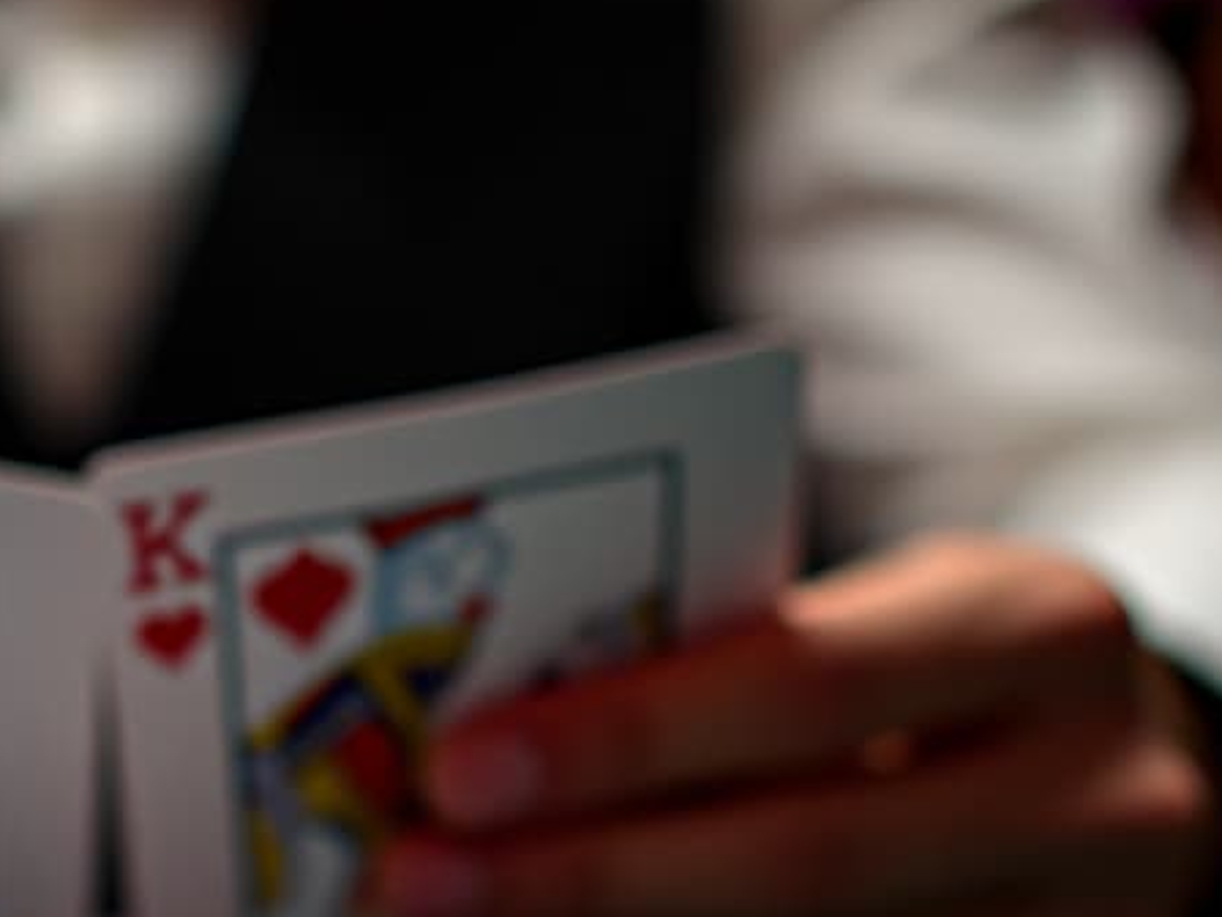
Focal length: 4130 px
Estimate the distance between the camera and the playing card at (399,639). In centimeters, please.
40.2 cm
